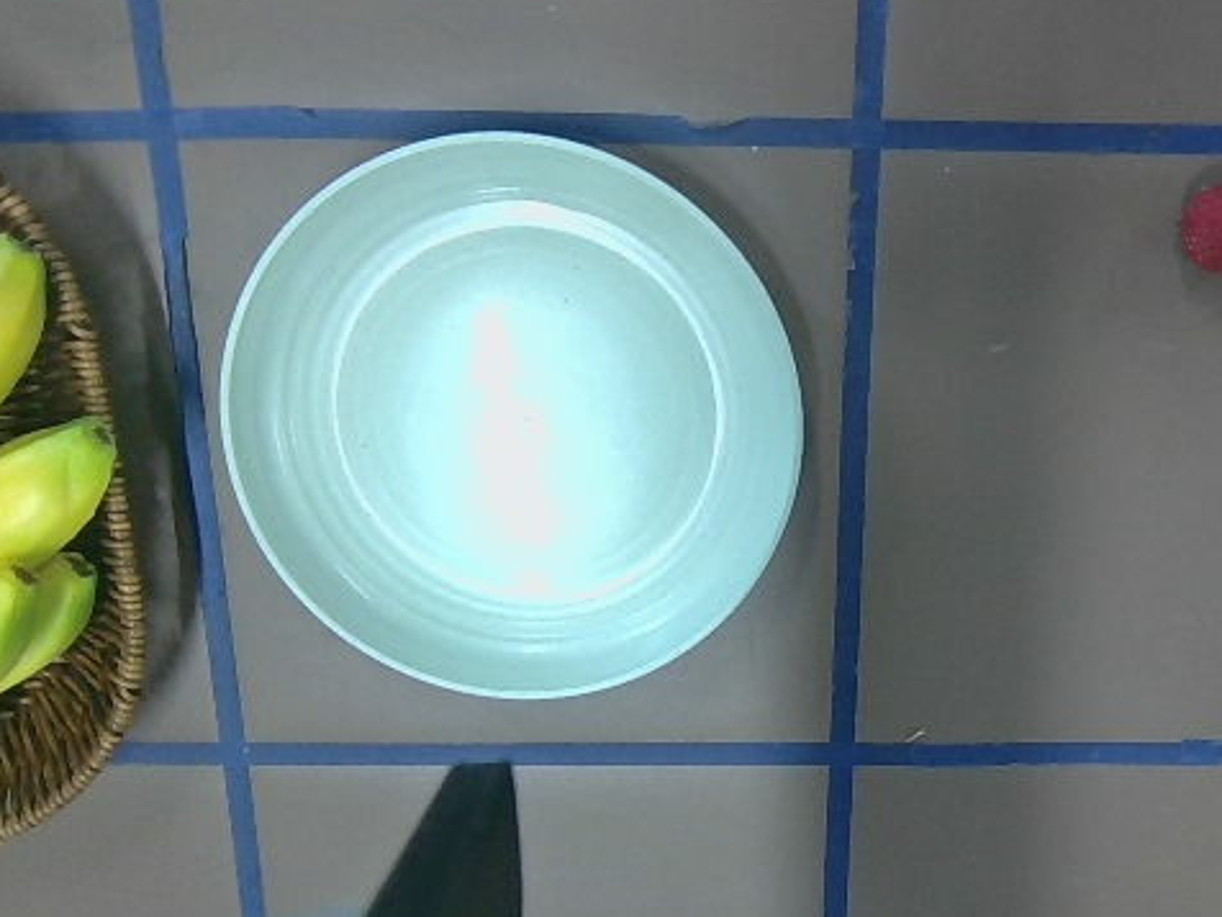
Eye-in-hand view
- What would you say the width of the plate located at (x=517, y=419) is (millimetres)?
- About 195 millimetres
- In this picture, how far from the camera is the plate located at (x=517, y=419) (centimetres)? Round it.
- About 43 centimetres
